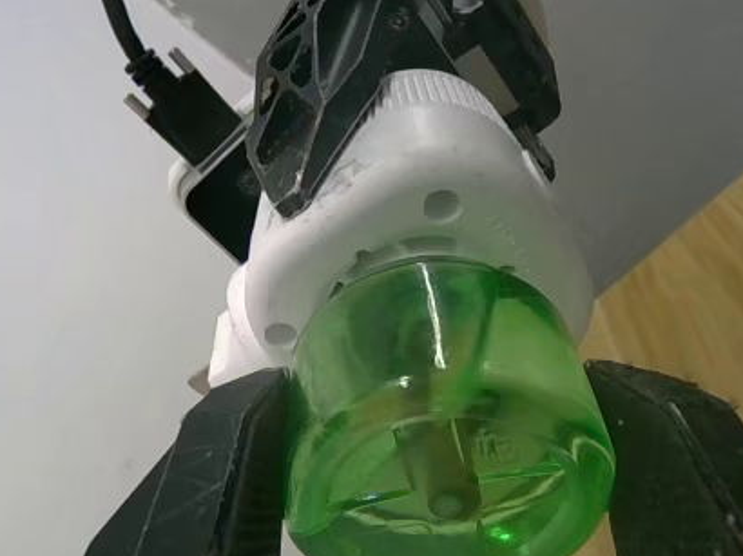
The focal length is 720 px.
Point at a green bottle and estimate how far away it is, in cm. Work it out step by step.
Position in the image: (453, 457)
Edge pixels: (297, 421), (607, 437)
Apparent size = √((607 - 297)² + (437 - 421)²) = 310 px
Actual size ≈ 3.6 cm
Depth = focal length · actual size / apparent size = 720 · 3.6 / 310 = 8.4 cm
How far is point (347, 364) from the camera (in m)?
0.092
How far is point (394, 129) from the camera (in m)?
0.105
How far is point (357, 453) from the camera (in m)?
0.083
